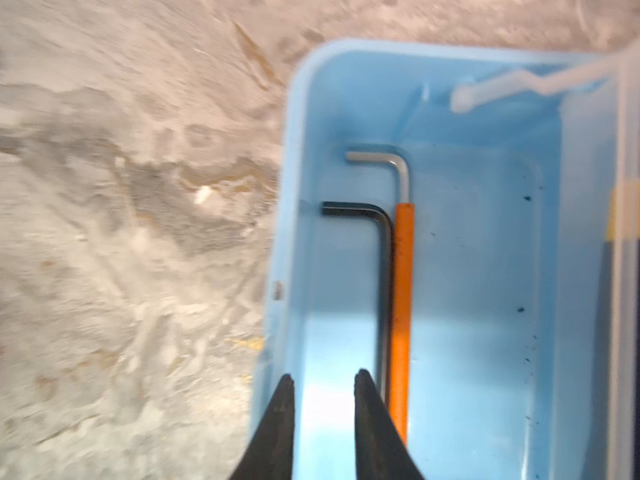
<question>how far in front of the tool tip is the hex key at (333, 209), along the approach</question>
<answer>Looks like 9.6 centimetres.</answer>
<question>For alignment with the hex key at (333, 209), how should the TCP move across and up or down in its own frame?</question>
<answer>You'd move 1.1 centimetres right and 2.6 centimetres up.</answer>
